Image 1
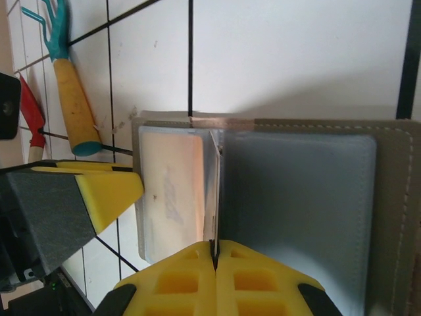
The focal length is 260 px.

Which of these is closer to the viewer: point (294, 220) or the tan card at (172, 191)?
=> point (294, 220)
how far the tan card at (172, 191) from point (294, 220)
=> about 8cm
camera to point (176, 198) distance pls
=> about 15cm
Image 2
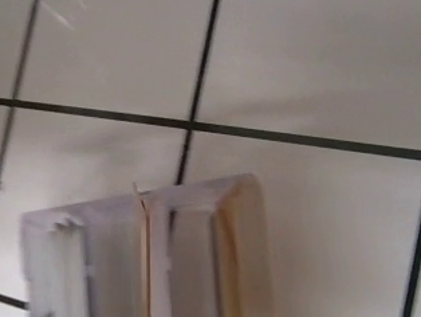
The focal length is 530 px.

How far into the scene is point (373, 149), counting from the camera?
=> about 22cm
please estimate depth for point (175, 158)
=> about 24cm
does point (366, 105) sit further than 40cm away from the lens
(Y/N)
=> N
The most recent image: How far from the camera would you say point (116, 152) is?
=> about 25cm
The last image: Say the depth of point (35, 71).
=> about 27cm
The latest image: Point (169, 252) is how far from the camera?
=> about 23cm
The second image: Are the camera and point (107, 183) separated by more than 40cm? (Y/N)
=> N
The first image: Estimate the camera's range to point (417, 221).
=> about 8cm
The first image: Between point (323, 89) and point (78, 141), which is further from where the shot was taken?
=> point (78, 141)
